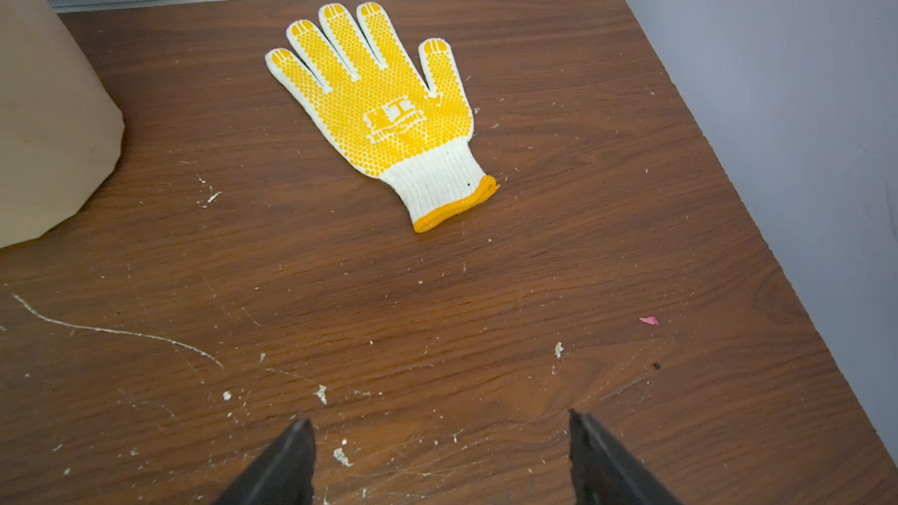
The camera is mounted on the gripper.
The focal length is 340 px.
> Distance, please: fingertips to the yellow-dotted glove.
About 240 millimetres from the yellow-dotted glove.
